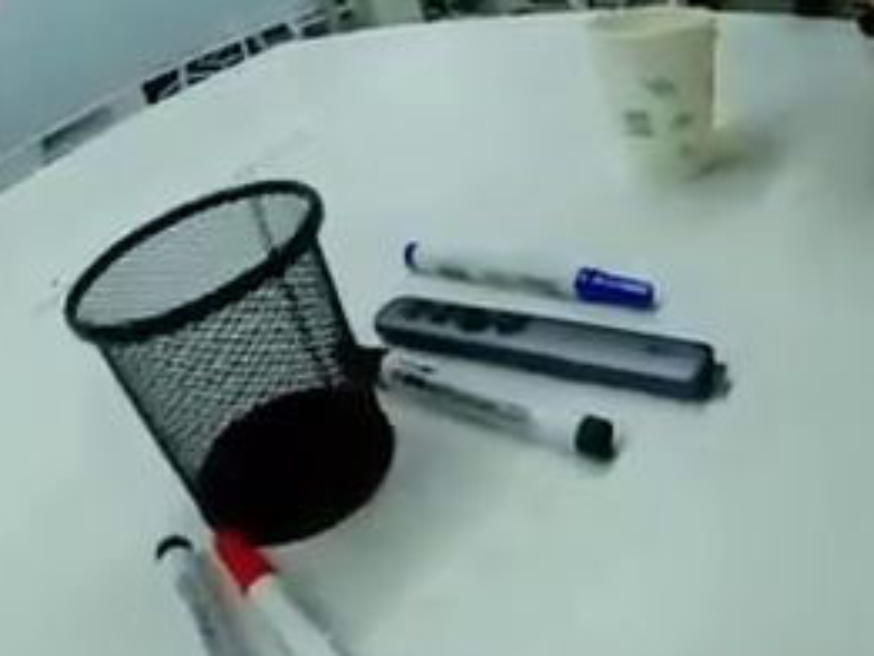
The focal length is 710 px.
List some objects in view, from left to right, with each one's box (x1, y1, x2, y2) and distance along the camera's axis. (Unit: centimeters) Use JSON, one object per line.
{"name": "black mesh pen holder", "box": [64, 181, 395, 542], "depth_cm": 18.5}
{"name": "dark gray remote", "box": [375, 295, 727, 402], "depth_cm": 25.8}
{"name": "blue marker", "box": [402, 241, 660, 311], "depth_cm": 30.0}

